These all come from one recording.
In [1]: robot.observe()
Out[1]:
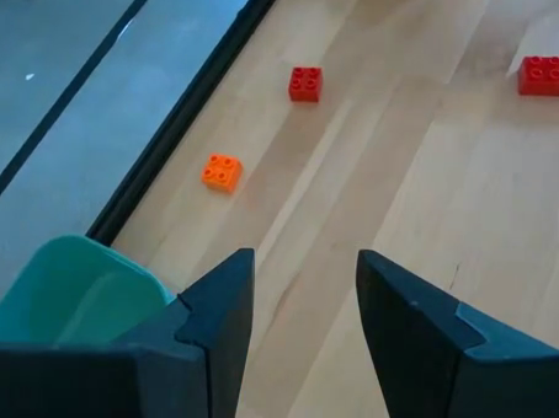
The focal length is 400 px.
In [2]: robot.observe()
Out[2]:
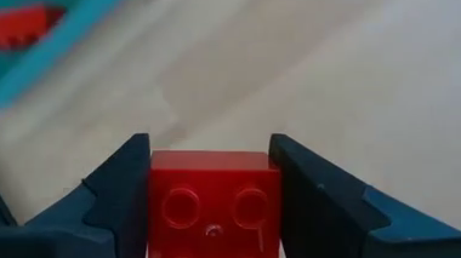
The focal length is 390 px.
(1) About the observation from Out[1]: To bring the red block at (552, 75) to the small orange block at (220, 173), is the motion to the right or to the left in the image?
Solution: Left
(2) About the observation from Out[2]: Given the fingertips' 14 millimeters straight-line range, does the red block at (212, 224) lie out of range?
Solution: Yes
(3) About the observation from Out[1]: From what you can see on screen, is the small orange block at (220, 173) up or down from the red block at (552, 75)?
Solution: Down
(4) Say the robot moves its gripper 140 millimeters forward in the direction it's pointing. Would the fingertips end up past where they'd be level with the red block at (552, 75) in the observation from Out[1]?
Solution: No
